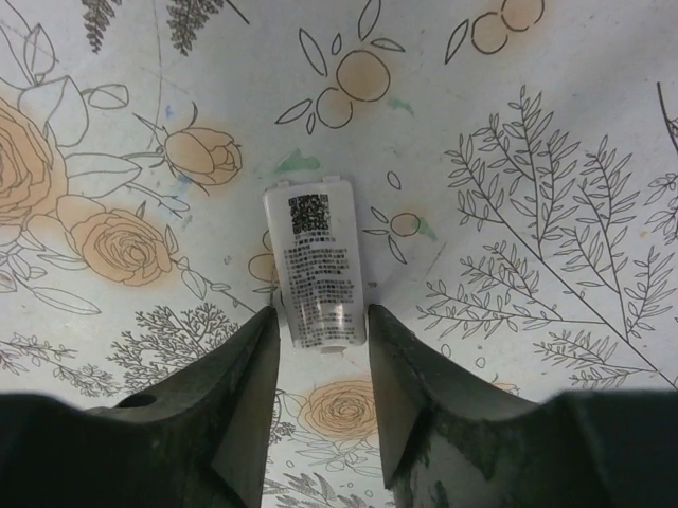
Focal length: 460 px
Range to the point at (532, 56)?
The point at (532, 56) is at a depth of 0.106m.
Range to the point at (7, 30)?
The point at (7, 30) is at a depth of 0.096m.
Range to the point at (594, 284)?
The point at (594, 284) is at a depth of 0.149m.
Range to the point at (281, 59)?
The point at (281, 59) is at a depth of 0.103m.
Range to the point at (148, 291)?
The point at (148, 291) is at a depth of 0.140m.
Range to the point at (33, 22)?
The point at (33, 22) is at a depth of 0.096m.
